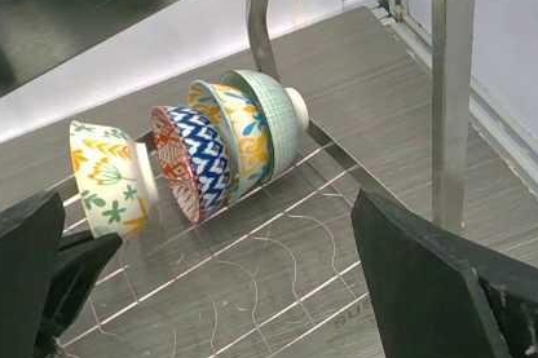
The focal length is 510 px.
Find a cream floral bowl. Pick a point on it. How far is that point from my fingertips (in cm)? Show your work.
Where the fingertips would meet: pixel (205, 204), depth ≈ 14.9 cm
Cream floral bowl: pixel (111, 166), depth ≈ 39.3 cm
Ahead = object depth - fingertip depth = 39.3 - 14.9 = 24.4 cm
Right of the fingertips ≈ -7.6 cm
Down from the fingertips ≈ 0.0 cm
Distance = √(ahead² + right² + down²) = √(24.4² + (-7.6)² + 0.0²) = 25.6 cm
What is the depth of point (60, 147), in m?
0.698
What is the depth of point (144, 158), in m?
0.423
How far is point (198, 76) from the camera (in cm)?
72.5
